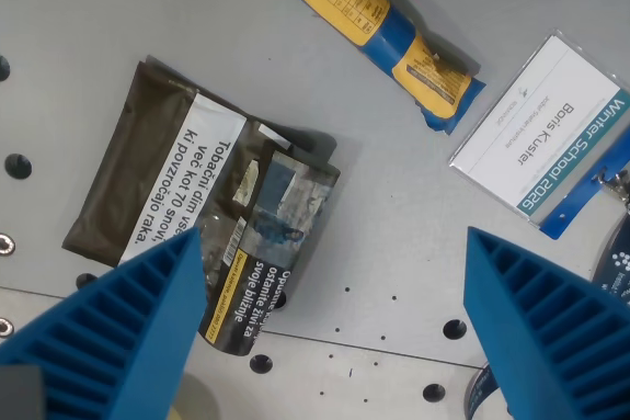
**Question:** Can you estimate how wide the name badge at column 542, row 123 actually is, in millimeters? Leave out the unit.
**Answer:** 105

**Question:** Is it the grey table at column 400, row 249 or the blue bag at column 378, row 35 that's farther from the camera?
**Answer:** grey table

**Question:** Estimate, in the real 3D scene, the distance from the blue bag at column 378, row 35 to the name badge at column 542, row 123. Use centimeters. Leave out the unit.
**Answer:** 13.1

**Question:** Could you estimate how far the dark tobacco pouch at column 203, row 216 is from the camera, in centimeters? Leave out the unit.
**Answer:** 46.9

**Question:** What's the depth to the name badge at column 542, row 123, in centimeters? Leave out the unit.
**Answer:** 44.1

